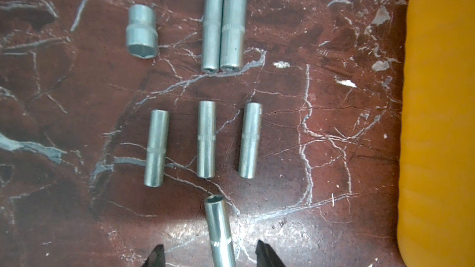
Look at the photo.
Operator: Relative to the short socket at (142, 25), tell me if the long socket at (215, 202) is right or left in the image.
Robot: right
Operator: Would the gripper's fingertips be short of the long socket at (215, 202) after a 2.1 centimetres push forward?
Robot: yes
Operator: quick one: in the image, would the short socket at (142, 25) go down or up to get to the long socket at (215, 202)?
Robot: down
